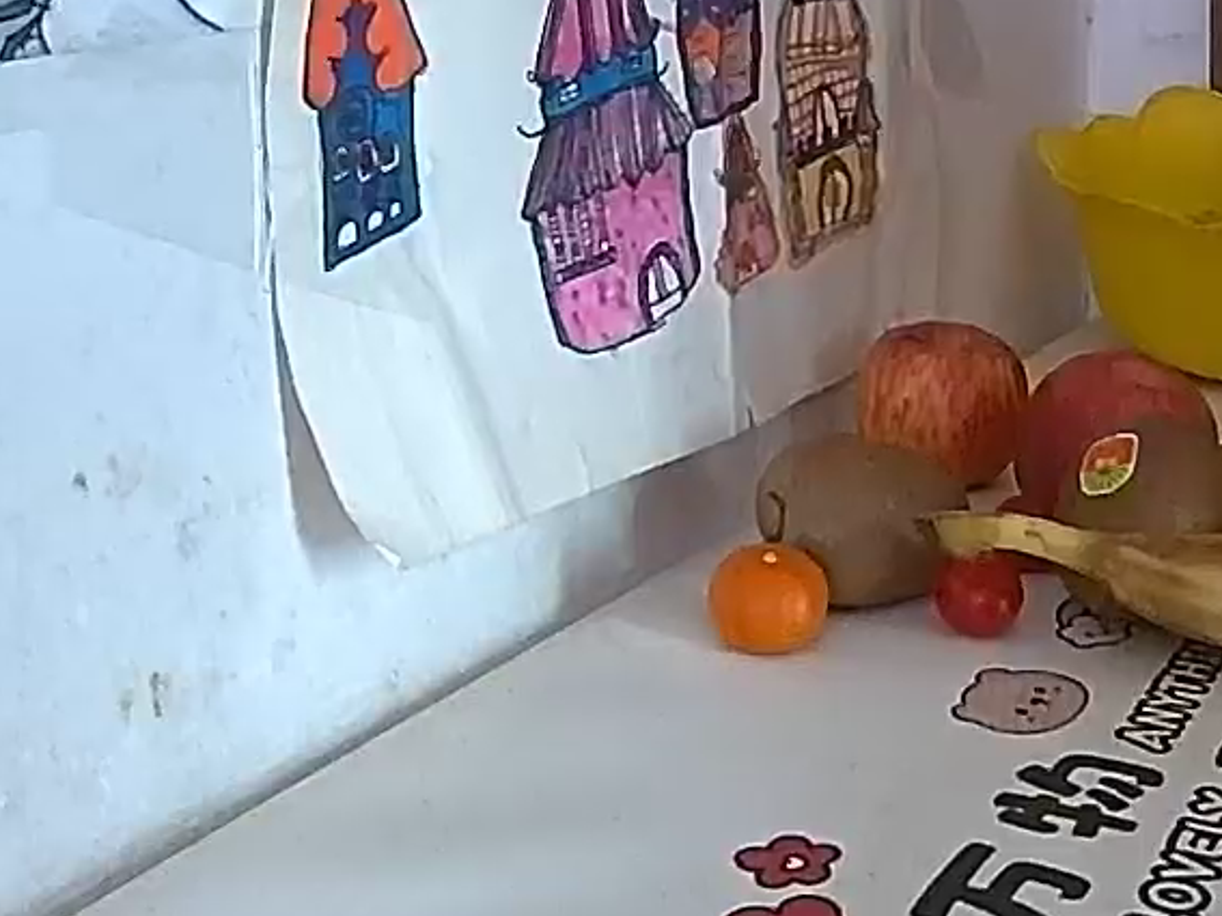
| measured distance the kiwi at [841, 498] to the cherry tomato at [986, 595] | 5 cm |
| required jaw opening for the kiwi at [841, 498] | 6 cm |
